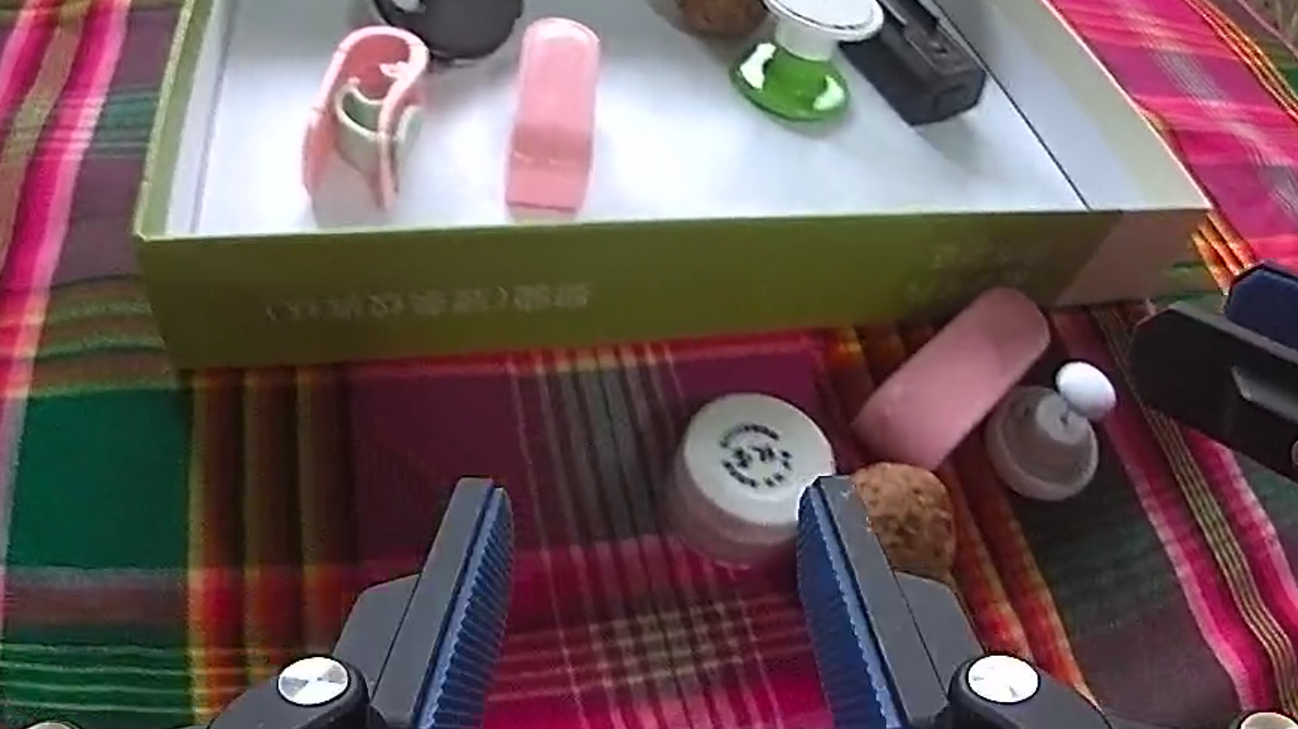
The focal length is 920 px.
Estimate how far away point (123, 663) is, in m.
0.123
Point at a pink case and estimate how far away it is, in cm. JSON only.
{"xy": [954, 376], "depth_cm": 17.0}
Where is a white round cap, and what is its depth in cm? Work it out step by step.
Position in the image: (752, 466)
Edges: (702, 551), (784, 401)
Size in pixels = √((784 - 702)² + (551 - 401)²) = 171 px
True size ≈ 3.0 cm
Distance = focal length × true size / size in pixels = 920 × 3.0 / 171 = 16.1 cm
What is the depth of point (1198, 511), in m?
0.185
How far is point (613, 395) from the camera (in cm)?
17.8
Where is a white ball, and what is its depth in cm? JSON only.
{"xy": [1051, 428], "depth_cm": 17.0}
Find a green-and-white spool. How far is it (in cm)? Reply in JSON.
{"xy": [804, 47], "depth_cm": 23.7}
